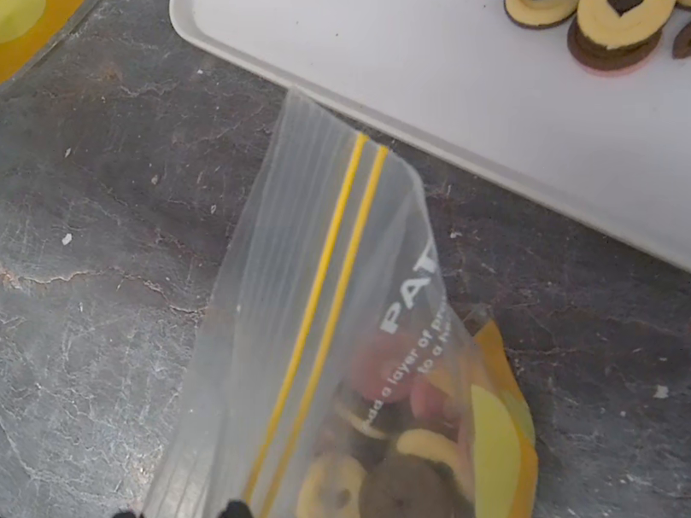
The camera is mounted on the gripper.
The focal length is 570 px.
(1) Pixel (418, 11) is less than 0.5 m from camera, true?
A. Yes
B. No
Solution: A
(2) Pixel (210, 5) is less than 0.7 m from camera, true?
A. No
B. Yes
Solution: B
(3) Pixel (540, 114) is less than 0.12 m from camera, true?
A. No
B. Yes
Solution: A
(4) Pixel (374, 9) is less than 0.14 m from camera, true?
A. Yes
B. No
Solution: B
(5) Pixel (180, 337) is less than 0.7 m from camera, true?
A. No
B. Yes
Solution: B
